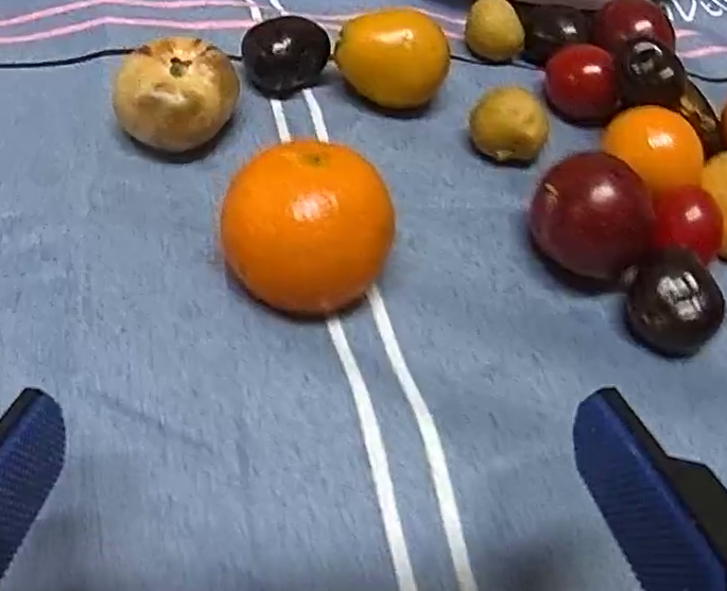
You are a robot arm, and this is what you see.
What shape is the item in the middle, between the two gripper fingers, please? It is round, like a slightly flattened ball.
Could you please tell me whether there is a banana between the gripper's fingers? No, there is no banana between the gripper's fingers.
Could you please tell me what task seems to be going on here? Picking up fruit with a gripper.
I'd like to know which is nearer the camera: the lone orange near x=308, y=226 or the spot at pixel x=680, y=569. The spot at pixel x=680, y=569.
